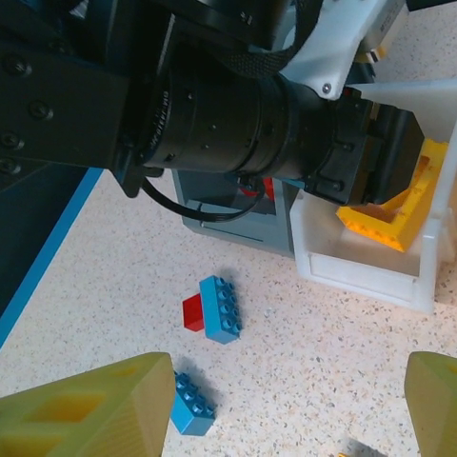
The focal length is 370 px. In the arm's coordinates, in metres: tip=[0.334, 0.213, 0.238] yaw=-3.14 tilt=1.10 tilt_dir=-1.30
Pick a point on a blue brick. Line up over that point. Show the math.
Blue brick: pixel (221, 314)
Where the gripper would land: (436, 434)
Error right in the picture ~ -0.174 m
Error up in the picture ~ 0.109 m
Picture right, in the arm's axes = (cos(yaw), sin(yaw)) = (cos(-3.14), sin(-3.14)) = (-1.000, -0.002)
Picture up, in the arm's axes = (-sin(yaw), cos(yaw)) = (0.002, -1.000)
Move = error right * picture right + error up * picture up = -0.174 * (-1.000, -0.002) + 0.109 * (0.002, -1.000) = (0.174, -0.109) m
Target = tip + move = (0.334, 0.213) + (0.174, -0.109) = (0.508, 0.104) m
Length of the move = sqrt(0.174**2 + (-0.109)**2) = 0.205 m
Lined up before the move (within 0.02 m)? 0.205 >= 0.02, so no
